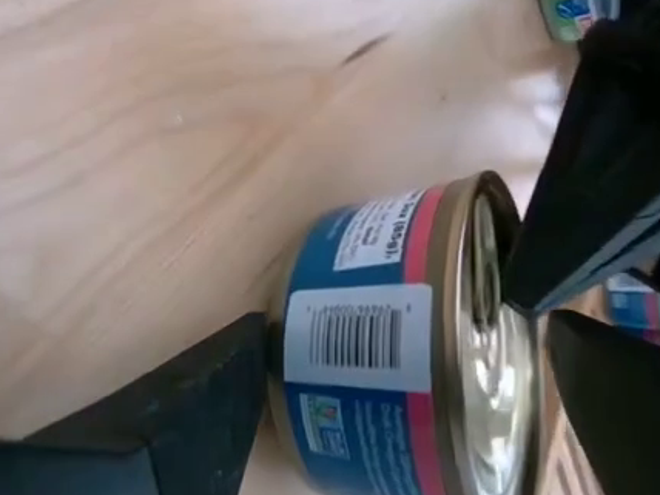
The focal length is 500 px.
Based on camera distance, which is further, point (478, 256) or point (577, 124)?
point (577, 124)

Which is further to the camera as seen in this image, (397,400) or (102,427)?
(397,400)

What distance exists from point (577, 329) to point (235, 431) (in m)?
0.066

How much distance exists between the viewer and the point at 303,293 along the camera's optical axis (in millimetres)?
107

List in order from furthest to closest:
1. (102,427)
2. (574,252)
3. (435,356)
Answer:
(574,252) → (435,356) → (102,427)

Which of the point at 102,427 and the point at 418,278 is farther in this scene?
the point at 418,278

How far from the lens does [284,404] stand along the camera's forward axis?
0.105 meters

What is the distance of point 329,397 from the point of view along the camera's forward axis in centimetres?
10.0

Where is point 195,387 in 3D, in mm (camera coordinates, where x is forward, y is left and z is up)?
(72, 19, -20)

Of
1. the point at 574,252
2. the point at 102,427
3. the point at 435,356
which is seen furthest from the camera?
the point at 574,252

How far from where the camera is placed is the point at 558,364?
97 millimetres

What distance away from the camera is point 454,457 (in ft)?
0.300

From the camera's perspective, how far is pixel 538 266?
12.2 cm

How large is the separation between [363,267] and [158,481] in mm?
56

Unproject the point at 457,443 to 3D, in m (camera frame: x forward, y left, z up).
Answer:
(0.091, -0.024, -0.037)

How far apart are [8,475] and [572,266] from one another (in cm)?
11.8

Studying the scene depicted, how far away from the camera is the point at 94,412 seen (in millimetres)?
64

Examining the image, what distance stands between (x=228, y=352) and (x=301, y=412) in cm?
2.7

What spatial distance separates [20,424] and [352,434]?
57 mm

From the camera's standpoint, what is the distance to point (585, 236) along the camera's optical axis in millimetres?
121

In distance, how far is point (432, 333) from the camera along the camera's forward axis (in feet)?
0.299

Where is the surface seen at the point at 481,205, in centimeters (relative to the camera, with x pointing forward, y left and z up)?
(11.0, -3.4, 0.9)

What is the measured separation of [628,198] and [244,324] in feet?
0.325
